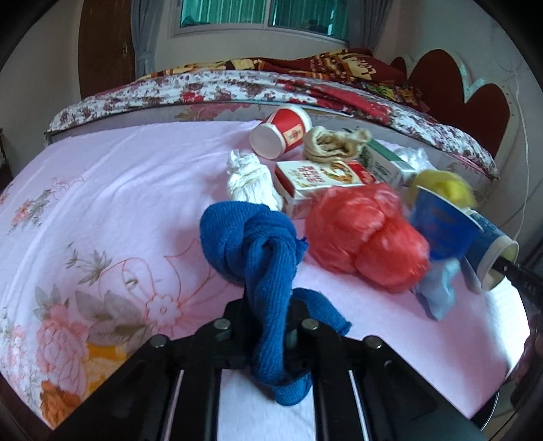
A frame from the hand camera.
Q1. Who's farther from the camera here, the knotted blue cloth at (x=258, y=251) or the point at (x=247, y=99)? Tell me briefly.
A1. The point at (x=247, y=99) is further away.

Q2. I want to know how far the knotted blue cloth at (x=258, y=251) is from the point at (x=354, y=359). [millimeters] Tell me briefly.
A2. About 71 mm apart.

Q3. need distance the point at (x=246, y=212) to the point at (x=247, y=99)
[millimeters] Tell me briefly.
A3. Somewhere around 411 mm.

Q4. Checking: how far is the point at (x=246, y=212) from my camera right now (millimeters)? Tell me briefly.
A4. That's 127 mm.

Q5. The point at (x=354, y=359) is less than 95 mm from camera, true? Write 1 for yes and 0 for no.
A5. 1

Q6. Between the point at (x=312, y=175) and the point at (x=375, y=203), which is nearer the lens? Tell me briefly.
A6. The point at (x=375, y=203) is closer to the camera.

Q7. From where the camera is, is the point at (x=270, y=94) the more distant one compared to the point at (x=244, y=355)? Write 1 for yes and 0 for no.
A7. 1

